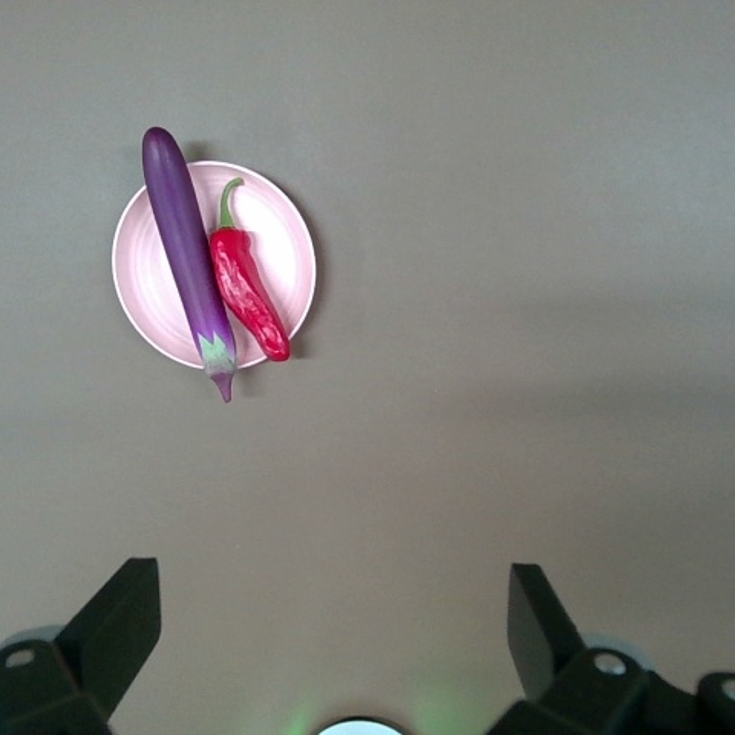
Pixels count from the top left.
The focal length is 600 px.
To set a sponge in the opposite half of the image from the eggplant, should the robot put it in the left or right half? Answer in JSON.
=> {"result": "right"}
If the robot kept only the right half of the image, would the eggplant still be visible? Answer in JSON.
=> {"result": "no"}
